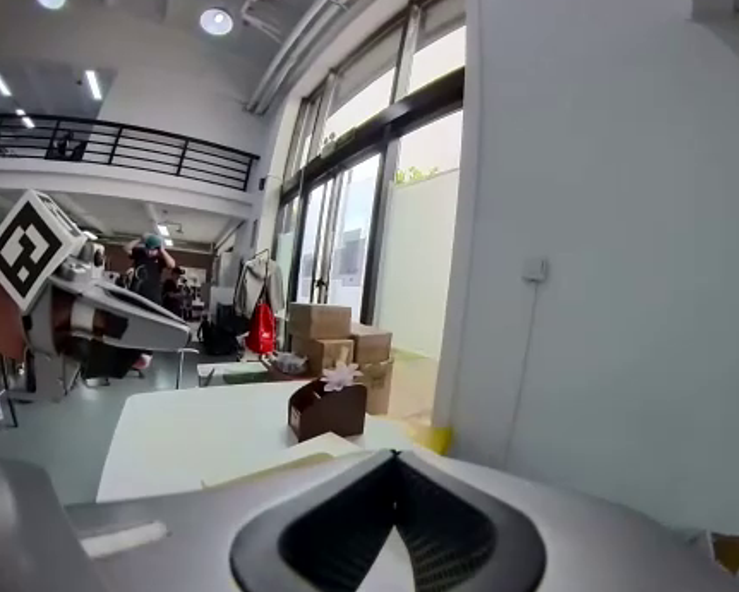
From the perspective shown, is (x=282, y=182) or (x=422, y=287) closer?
(x=422, y=287)

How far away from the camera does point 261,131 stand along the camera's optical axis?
4817 millimetres

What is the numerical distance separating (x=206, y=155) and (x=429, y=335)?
5260 millimetres

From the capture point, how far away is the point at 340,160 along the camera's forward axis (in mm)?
2621

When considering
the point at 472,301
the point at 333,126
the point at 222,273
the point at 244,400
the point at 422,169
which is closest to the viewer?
the point at 244,400

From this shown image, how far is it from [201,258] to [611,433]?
25.080ft

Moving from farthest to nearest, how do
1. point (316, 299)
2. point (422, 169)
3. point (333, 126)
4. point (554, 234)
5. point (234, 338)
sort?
point (234, 338)
point (333, 126)
point (316, 299)
point (422, 169)
point (554, 234)

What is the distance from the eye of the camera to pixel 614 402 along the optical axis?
0.556m

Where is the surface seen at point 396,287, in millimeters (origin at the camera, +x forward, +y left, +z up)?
(1873, -198, 65)

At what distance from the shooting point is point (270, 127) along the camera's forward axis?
15.070ft

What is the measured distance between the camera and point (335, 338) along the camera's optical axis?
4.405 ft

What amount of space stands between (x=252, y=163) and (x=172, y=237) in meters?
2.757

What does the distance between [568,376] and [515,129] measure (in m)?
1.030

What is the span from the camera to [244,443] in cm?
46.0

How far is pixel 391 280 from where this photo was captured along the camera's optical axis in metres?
1.919

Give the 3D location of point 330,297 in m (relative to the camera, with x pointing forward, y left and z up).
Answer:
(2.572, 0.393, -0.014)

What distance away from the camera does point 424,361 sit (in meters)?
1.557

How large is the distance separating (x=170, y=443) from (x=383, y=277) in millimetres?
1731

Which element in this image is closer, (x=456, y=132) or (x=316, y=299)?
(x=456, y=132)

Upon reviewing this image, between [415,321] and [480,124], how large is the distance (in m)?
1.197

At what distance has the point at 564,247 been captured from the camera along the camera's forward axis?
754mm

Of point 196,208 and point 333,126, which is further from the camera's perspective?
point 196,208

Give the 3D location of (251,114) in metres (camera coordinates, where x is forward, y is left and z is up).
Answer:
(4.630, 2.471, 3.759)
